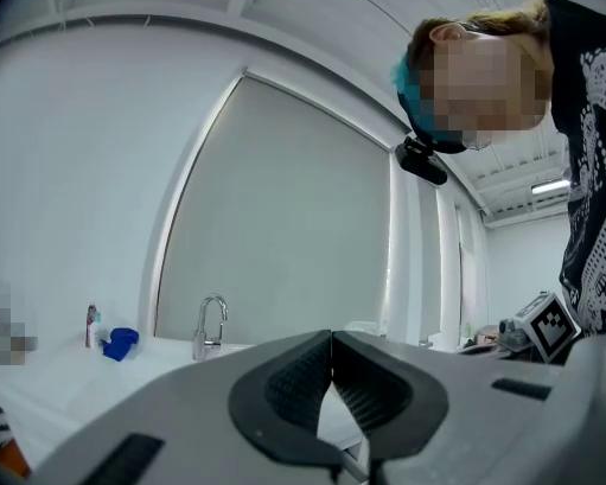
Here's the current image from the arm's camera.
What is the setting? A white room with a sink area
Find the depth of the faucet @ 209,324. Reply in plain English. The depth is 0.802 m.
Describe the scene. A wide-angle view from a gripper shows a white room with tall windows covered by pale blinds. A curved metal faucet stands near a blue object and a small bottle on a white surface. On the right, a person with a blurred face leans in wearing a dark patterned top and a head-mounted device, near a cube with a black-and-white marker.
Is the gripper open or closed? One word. Closed
